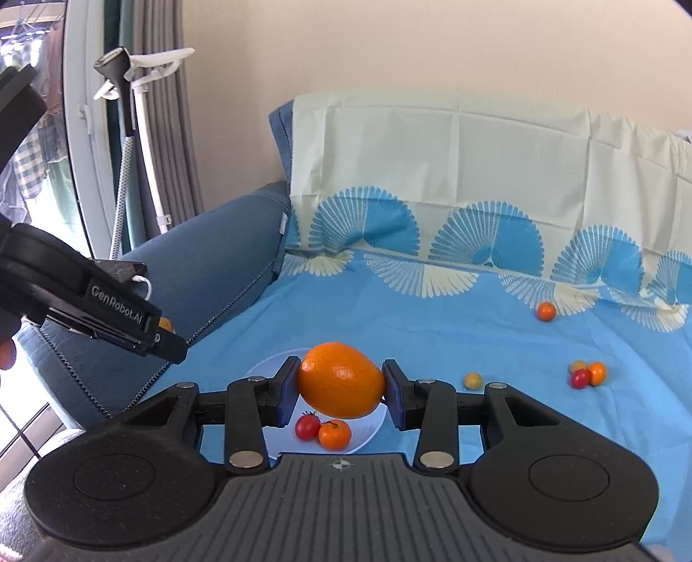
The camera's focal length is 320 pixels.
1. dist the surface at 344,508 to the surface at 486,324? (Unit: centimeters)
About 55.2 centimeters
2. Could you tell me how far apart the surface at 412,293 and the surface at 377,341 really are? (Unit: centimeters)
About 16.0 centimeters
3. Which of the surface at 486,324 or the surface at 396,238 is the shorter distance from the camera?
The surface at 486,324
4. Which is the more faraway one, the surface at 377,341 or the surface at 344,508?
The surface at 377,341
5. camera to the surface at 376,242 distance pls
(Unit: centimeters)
About 73.4 centimeters
